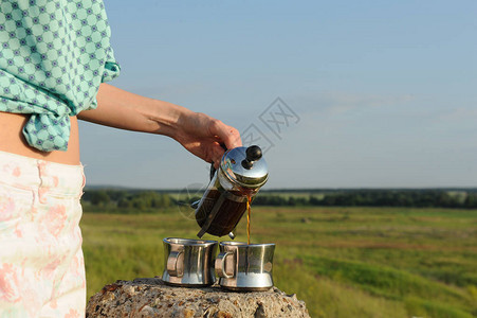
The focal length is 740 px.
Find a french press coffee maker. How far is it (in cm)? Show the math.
Location: (231, 190)
Edge pixels: (201, 236), (256, 145)
Apparent span = √((256 - 201)² + (236 - 145)²) = 106 px
Real span ≈ 18.6 cm
Depth = focal length × real span / apparent span = 740 × 18.6 / 106 = 129.8 cm
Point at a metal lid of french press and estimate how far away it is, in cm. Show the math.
Location: (245, 166)
Edge pixels: (222, 157), (268, 177)
Apparent span = √((268 - 222)² + (177 - 157)²) = 50 px
Real span ≈ 8.4 cm
Depth = focal length × real span / apparent span = 740 × 8.4 / 50 = 124.3 cm
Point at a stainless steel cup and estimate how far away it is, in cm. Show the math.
Location: (244, 266)
Edge pixels: (215, 263), (272, 268)
Apparent span = √((272 - 215)² + (268 - 263)²) = 57 px
Real span ≈ 9.7 cm
Depth = focal length × real span / apparent span = 740 × 9.7 / 57 = 125.9 cm
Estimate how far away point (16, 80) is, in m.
0.90
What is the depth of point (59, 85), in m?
0.93
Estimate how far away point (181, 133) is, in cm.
125.1
